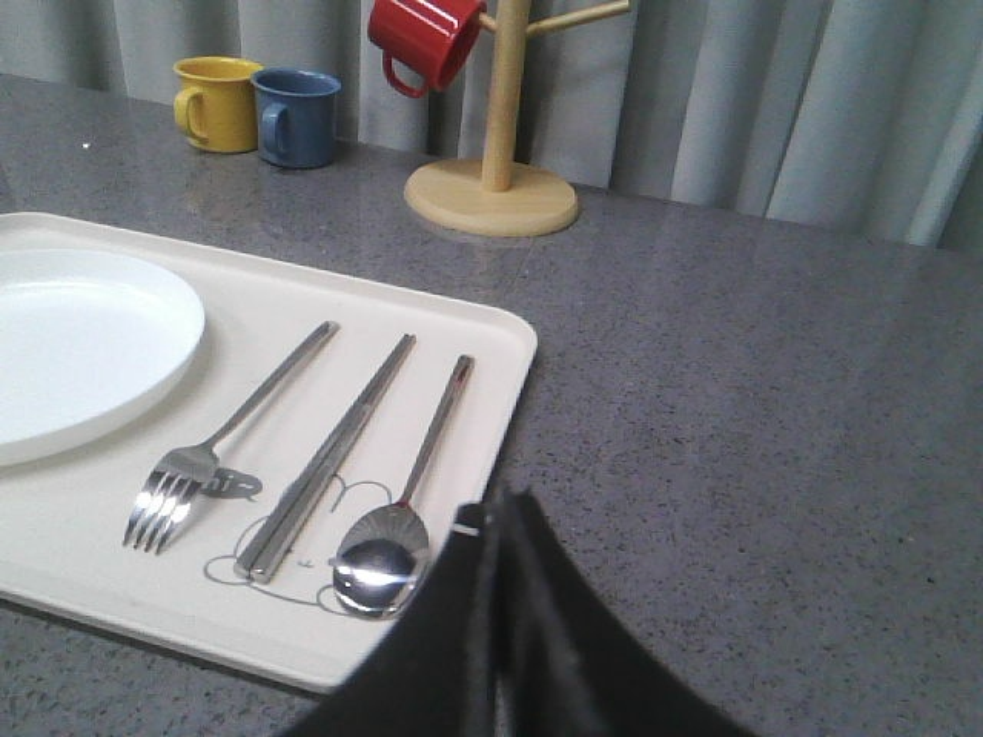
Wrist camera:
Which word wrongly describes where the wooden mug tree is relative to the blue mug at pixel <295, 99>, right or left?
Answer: left
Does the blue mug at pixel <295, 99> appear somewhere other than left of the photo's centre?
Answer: no
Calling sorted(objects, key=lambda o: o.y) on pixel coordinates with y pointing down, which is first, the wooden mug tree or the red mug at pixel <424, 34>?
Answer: the red mug
